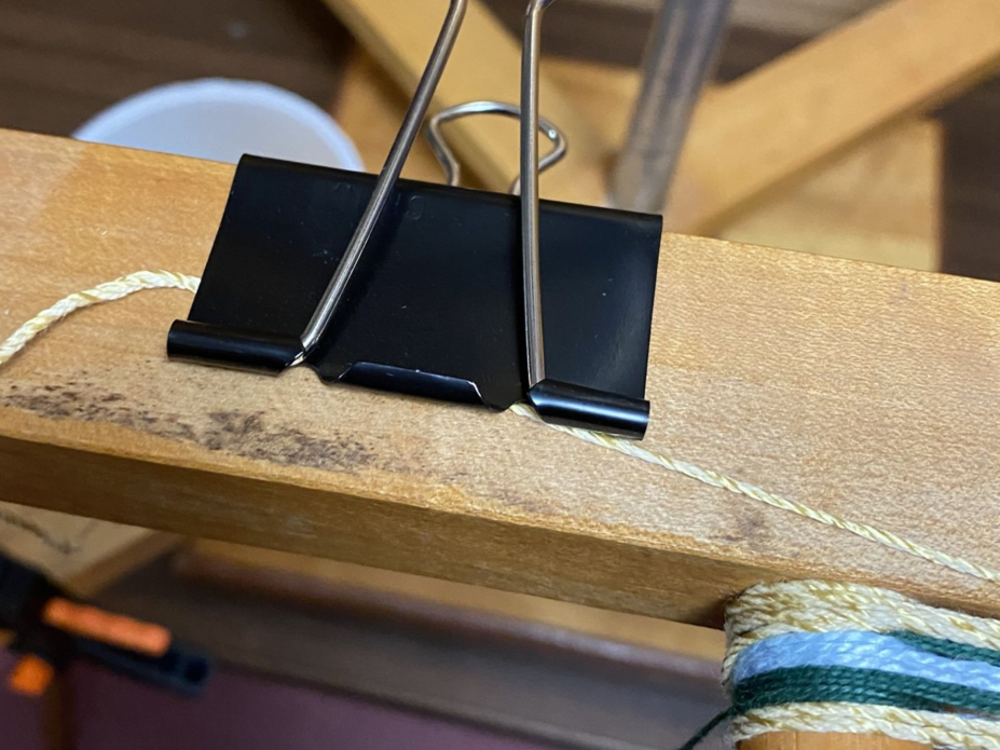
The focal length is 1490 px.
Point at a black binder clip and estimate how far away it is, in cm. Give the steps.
Location: (437, 260)
Opposite edges: (207, 269), (658, 256)
Apparent span = √((658 − 207)² + (269 − 256)²) = 451 px
True span ≈ 5.0 cm
Distance from the camera = focal length × true span / apparent span = 1490 × 5.0 / 451 = 16.5 cm
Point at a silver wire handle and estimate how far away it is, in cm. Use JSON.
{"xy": [428, 93], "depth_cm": 17.1}
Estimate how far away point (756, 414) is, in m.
0.16
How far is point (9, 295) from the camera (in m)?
0.16
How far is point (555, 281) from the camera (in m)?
0.17
